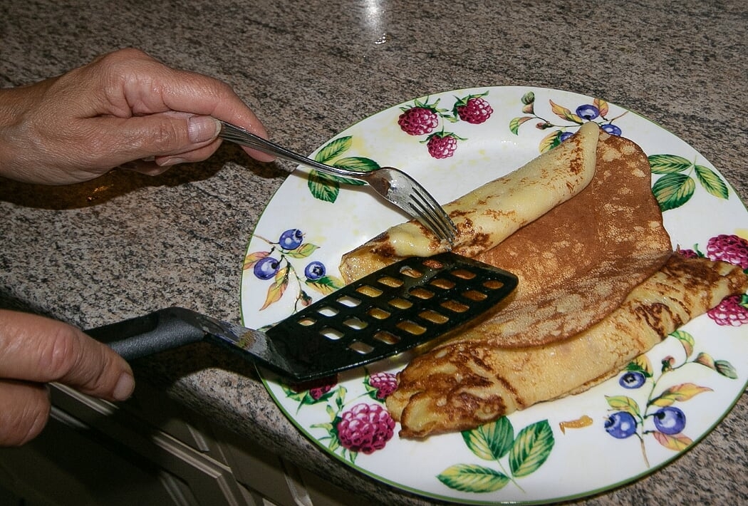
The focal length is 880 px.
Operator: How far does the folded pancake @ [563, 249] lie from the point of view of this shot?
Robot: 46.9 cm
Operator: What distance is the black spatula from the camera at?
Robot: 43.0 cm
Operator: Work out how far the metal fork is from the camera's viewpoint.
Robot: 49.7 cm
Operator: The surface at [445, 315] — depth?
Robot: 42.4 cm
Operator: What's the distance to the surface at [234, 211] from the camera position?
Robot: 54.0 cm
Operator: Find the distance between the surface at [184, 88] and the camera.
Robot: 49.7 cm
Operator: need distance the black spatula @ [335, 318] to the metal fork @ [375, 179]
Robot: 10.2 cm
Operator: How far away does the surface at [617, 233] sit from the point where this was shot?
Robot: 46.6 cm
